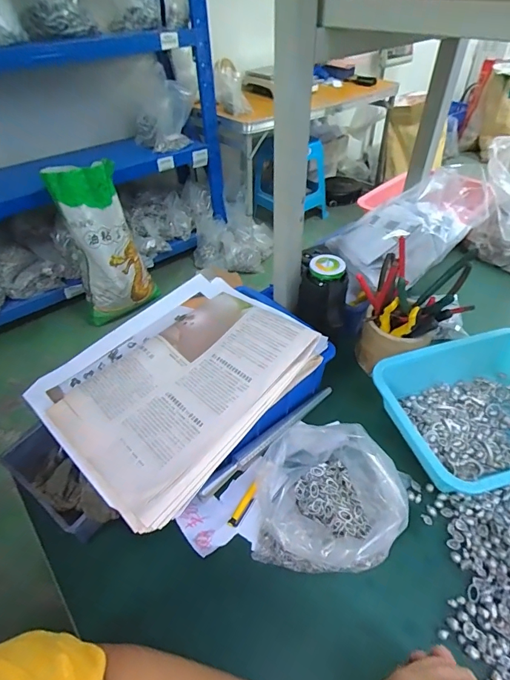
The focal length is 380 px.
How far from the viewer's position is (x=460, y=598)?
38.6 cm

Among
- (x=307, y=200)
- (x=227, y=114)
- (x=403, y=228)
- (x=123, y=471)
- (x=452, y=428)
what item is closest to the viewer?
(x=123, y=471)

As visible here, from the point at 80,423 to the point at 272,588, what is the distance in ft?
0.915

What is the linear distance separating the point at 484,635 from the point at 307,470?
0.718ft

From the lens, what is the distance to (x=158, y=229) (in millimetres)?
1908

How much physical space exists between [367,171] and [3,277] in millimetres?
2254

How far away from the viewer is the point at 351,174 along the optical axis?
8.348 ft

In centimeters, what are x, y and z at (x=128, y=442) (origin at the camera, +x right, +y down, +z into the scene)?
(-13.8, 11.1, 41.8)

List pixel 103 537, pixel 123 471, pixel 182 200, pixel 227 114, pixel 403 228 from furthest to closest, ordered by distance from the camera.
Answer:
pixel 182 200 > pixel 227 114 > pixel 403 228 > pixel 103 537 > pixel 123 471

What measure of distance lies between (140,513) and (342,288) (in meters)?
0.363

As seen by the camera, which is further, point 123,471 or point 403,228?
point 403,228

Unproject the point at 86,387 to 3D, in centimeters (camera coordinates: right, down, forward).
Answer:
(-20.8, 5.8, 47.1)

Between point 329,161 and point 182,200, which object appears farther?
point 329,161

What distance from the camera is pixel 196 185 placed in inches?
74.44

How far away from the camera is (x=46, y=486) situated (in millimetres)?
427

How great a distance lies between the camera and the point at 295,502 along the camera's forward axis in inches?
17.12

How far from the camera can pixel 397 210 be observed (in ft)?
1.964

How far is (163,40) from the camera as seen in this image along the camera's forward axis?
134.8 cm

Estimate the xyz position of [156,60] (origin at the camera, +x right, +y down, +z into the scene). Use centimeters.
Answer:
(-42.1, -119.3, 158.9)

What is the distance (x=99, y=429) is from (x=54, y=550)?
13.4 cm

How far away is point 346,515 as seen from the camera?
0.423 m

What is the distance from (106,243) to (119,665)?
1457 millimetres

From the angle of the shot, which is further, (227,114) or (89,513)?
(227,114)
